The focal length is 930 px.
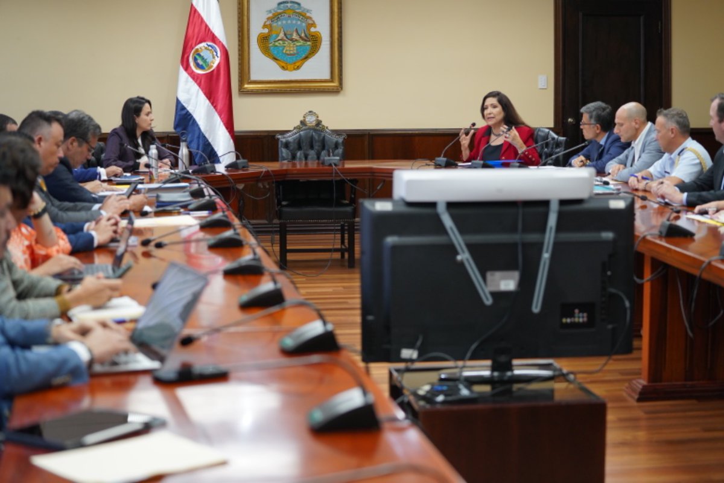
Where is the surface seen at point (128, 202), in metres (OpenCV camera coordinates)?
(-0.99, -0.17, 3.97)

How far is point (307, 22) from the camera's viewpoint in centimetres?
776

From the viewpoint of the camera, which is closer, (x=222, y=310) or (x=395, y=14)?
(x=222, y=310)

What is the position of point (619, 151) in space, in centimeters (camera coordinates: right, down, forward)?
(161, -56, 582)

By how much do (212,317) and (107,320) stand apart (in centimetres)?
22

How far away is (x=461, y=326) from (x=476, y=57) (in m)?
6.18

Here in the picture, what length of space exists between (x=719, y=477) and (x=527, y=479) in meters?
0.92

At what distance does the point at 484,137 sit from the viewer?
20.9 feet

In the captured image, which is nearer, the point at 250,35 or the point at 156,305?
the point at 156,305

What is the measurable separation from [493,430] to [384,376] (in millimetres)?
1633

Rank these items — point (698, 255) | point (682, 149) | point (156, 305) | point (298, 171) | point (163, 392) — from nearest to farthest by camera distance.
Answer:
point (163, 392) < point (156, 305) < point (698, 255) < point (682, 149) < point (298, 171)

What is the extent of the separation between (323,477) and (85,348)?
67cm

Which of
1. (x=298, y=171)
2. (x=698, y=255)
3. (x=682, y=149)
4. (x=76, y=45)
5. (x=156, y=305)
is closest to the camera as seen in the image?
(x=156, y=305)

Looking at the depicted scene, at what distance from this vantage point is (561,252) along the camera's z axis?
206 cm

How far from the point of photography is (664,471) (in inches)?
111

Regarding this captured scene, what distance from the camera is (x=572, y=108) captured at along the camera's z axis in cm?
794

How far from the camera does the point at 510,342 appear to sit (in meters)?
2.09

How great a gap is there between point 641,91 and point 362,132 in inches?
94.6

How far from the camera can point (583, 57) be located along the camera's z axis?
789 centimetres

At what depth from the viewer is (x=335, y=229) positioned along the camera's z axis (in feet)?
24.4

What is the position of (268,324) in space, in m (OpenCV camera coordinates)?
(-0.20, 0.18, 1.97)

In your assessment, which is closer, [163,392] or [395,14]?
[163,392]

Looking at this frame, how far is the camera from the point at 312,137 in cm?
683
